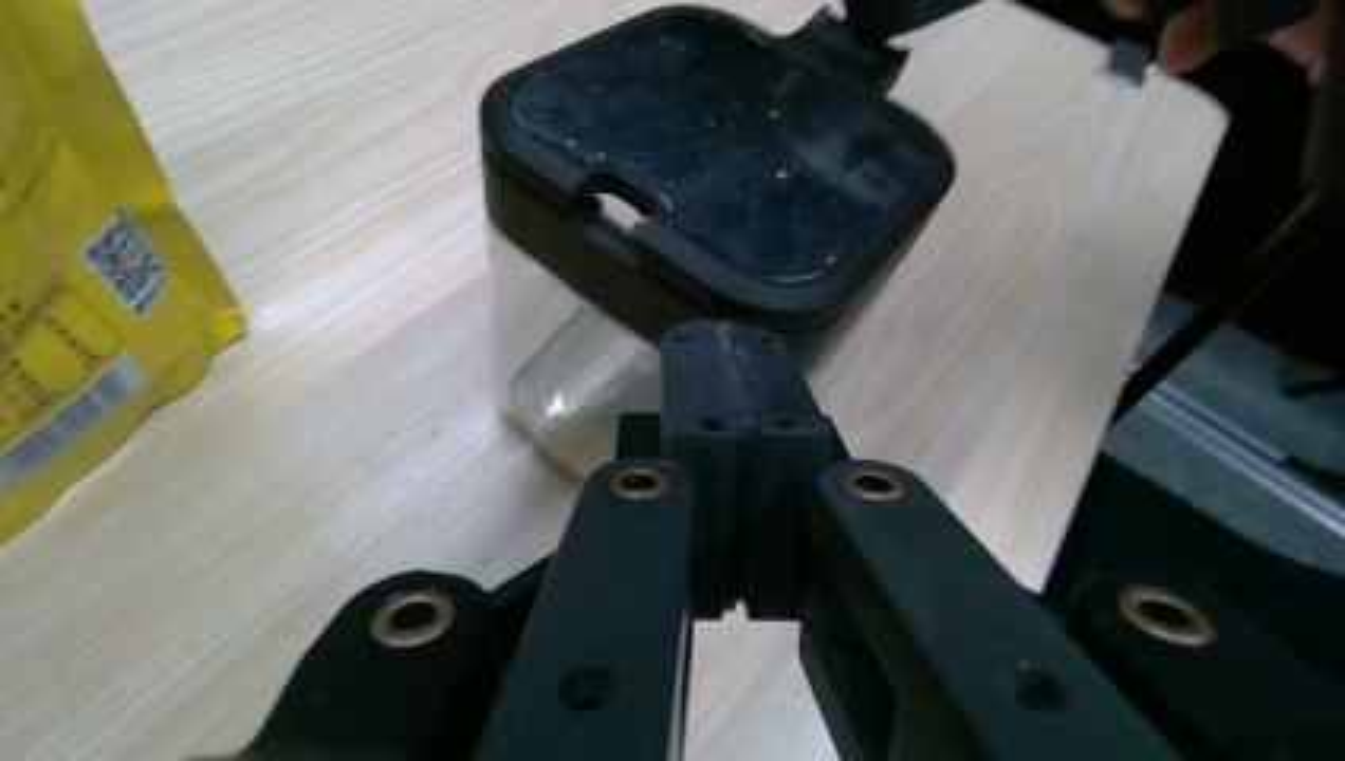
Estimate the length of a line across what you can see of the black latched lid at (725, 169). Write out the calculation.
Real size ≈ 8.6 cm
Endpoints: (487, 174), (950, 165)
Apparent size = √((950 - 487)² + (174 - 165)²) = 463 px
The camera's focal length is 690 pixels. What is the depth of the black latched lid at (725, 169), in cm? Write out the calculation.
Depth = focal length · real size / apparent size = 690 · 8.6 / 463 = 12.8 cm
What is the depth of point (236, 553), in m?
0.152
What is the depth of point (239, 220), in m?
0.208
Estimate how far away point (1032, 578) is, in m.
0.183
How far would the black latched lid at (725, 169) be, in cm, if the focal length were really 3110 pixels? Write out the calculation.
Depth = focal length · real size / apparent size = 3110 · 8.6 / 463 = 57.8 cm
